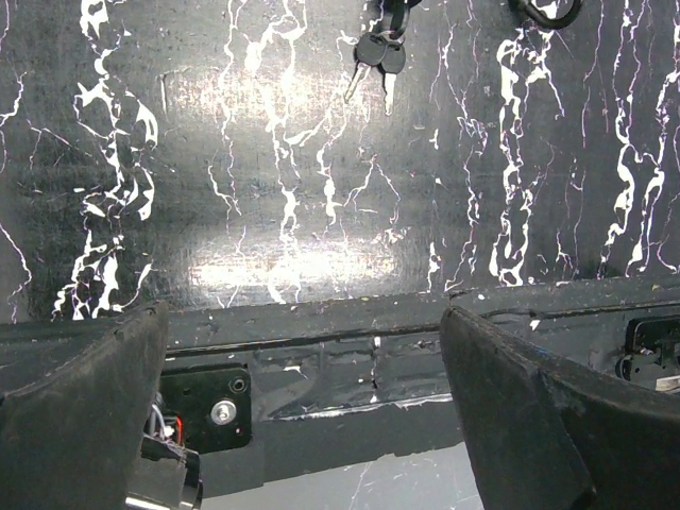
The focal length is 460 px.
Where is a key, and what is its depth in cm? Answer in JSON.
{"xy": [372, 43], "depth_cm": 34.6}
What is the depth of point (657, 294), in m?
0.49
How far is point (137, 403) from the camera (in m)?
0.12
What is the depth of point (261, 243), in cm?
35.4
